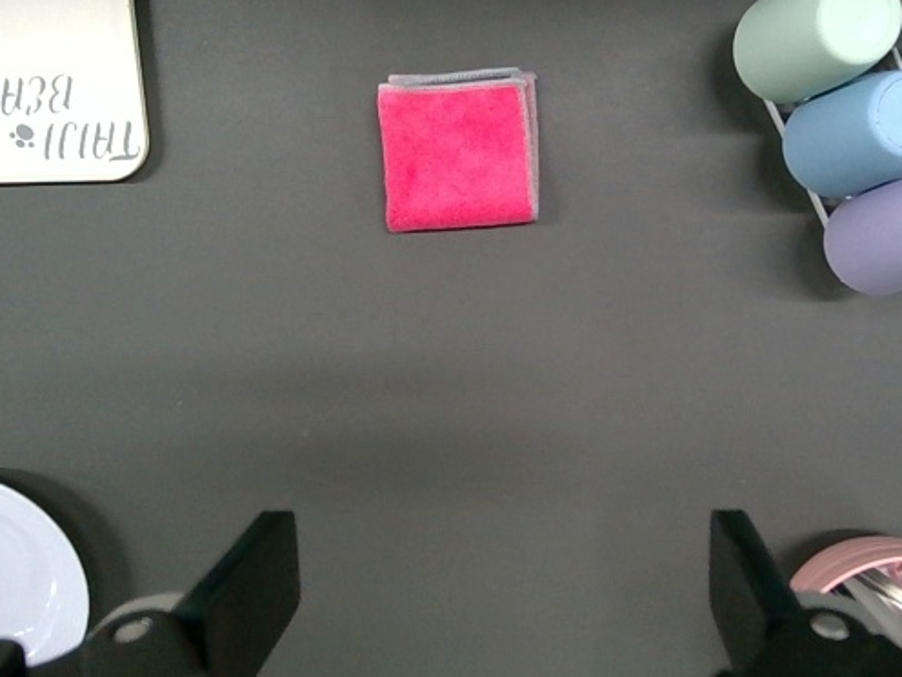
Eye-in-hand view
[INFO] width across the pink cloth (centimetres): 11.8
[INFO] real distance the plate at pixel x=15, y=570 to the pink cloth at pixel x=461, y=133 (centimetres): 55.9
